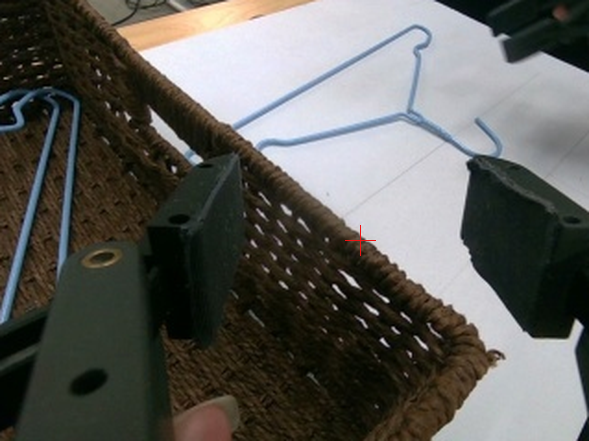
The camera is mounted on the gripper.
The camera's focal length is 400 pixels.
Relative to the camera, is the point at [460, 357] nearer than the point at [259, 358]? yes
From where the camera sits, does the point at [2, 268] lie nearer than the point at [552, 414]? no
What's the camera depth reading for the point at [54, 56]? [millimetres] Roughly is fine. approx. 341 mm
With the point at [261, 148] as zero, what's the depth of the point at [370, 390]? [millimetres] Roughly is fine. approx. -172 mm
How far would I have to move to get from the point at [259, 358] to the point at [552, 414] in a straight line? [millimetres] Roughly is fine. approx. 176 mm
